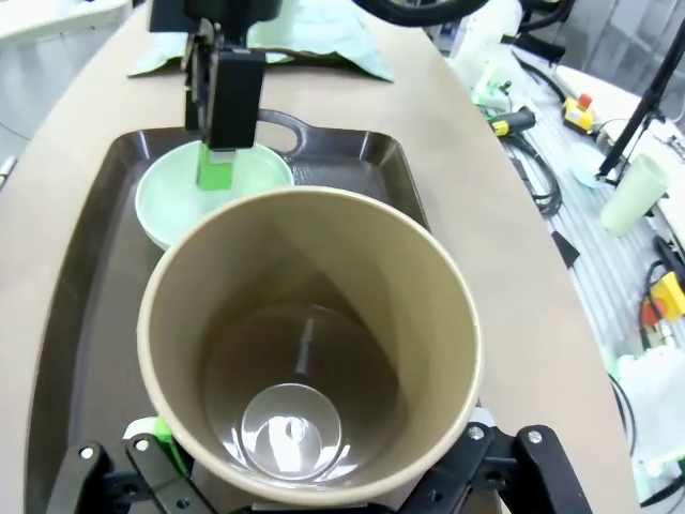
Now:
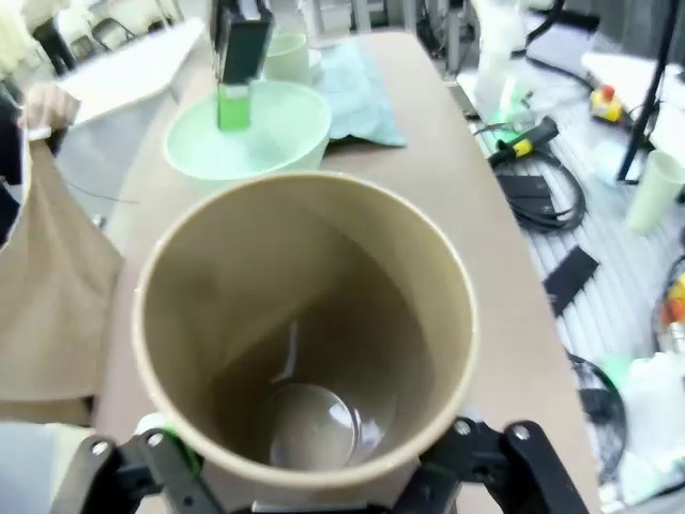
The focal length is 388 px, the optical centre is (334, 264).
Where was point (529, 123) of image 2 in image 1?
[503, 110]
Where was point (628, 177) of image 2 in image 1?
[609, 176]
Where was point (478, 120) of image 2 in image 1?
hidden
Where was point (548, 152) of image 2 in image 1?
[523, 140]
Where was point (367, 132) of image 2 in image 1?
[353, 56]
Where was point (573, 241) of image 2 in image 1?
[551, 227]
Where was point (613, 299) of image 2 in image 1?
[594, 291]
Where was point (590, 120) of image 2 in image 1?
[562, 123]
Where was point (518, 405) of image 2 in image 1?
[548, 380]
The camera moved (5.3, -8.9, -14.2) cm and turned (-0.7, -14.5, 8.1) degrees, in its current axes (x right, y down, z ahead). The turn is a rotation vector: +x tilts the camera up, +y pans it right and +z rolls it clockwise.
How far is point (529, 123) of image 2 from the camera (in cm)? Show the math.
Same point in image 1: (503, 110)
Lens distortion: too large to triangulate
Estimated depth ≈ 81.8 cm
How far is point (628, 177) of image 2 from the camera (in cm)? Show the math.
Same point in image 1: (609, 176)
Lens distortion: too large to triangulate
Estimated depth ≈ 60.6 cm
